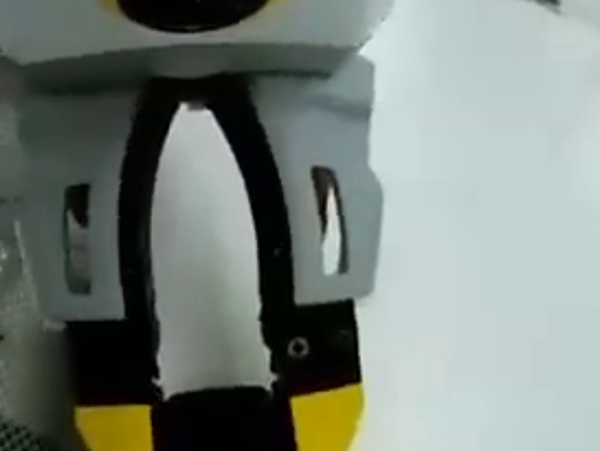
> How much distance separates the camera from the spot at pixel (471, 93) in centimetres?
33.7 centimeters
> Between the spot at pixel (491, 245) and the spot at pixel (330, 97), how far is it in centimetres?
15.3 centimeters
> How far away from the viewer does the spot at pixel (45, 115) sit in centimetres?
9.2 centimeters
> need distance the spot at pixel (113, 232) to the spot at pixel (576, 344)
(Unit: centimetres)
20.4 centimeters
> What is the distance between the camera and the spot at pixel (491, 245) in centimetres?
22.3 centimeters
